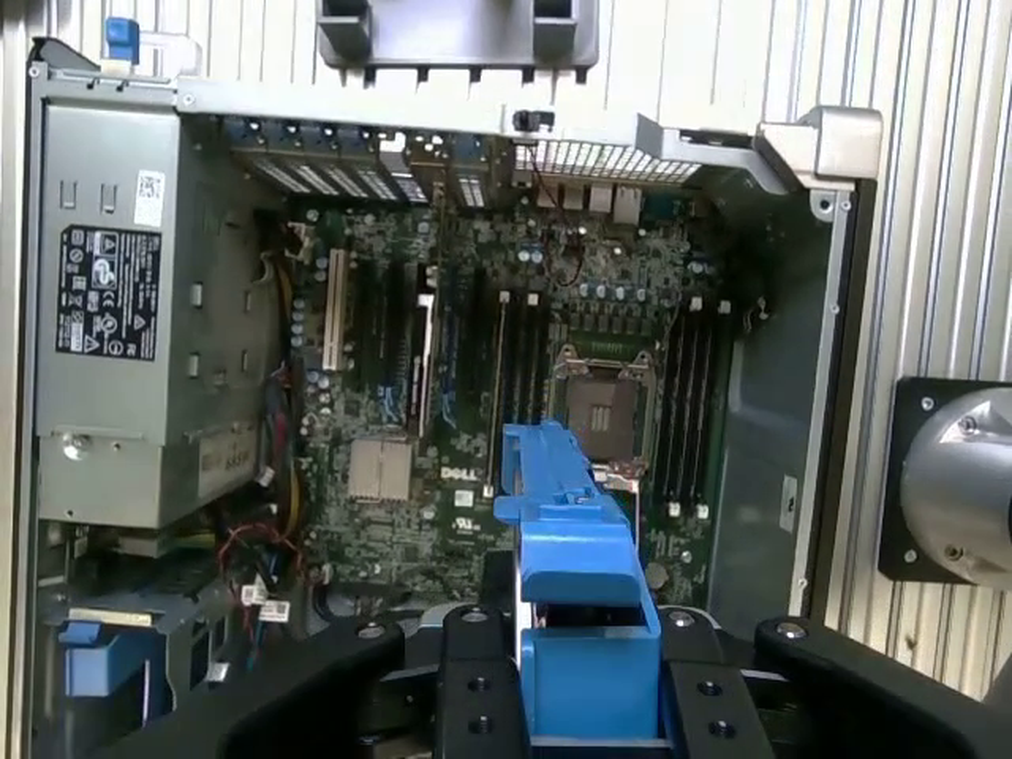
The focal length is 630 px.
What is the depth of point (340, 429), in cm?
46.5
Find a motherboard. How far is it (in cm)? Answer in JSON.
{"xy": [522, 336], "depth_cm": 45.7}
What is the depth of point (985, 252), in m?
0.48
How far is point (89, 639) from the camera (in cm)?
33.0
